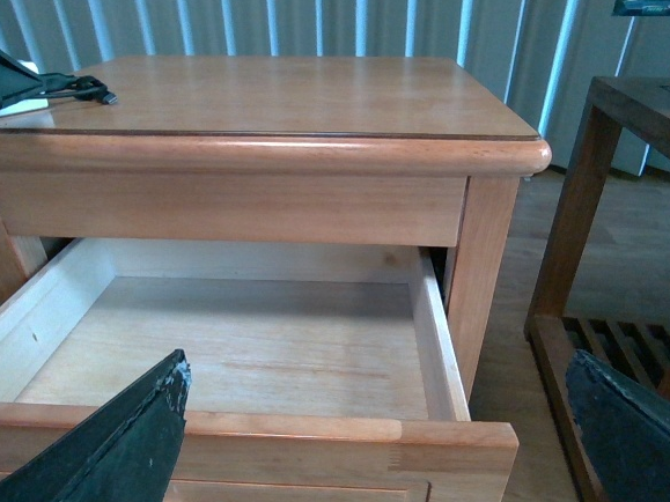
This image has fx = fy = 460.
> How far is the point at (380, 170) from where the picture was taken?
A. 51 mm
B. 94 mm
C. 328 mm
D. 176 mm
C
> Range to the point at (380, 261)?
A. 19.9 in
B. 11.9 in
A
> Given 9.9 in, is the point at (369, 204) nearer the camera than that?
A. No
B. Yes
A
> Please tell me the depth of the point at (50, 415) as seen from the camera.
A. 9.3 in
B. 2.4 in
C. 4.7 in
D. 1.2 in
A
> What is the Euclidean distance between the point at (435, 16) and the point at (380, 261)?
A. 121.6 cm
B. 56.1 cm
A
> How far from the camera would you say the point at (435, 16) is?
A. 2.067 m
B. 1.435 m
B
